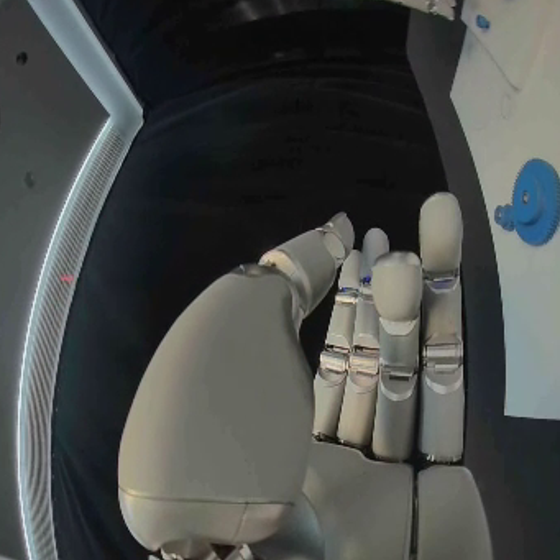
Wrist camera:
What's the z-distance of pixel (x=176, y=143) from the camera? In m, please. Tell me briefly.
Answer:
The distance from the camera to pixel (x=176, y=143) is 0.956 m.
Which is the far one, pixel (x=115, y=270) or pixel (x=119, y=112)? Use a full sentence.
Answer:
Measured from the camera, the farther of pixel (x=115, y=270) and pixel (x=119, y=112) is pixel (x=119, y=112).
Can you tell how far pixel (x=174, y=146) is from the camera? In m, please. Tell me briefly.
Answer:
The photo places pixel (x=174, y=146) at a depth of 0.953 m.
